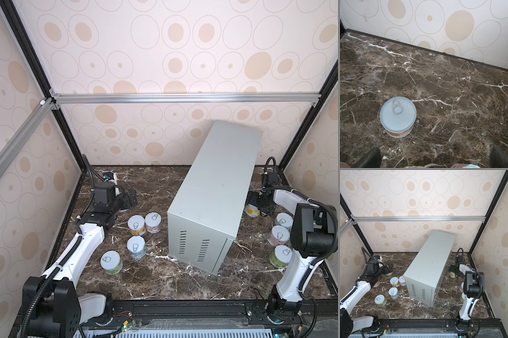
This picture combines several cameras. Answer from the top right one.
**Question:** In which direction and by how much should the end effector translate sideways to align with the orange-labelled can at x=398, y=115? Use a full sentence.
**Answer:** Seen from the wrist camera, the orange-labelled can at x=398, y=115 is offset from the fingertips by 3.0 in left.

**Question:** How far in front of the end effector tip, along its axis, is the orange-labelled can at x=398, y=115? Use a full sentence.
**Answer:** Counting only the direction the gripper points, the orange-labelled can at x=398, y=115 is ahead of the jaw tips by 5.1 in.

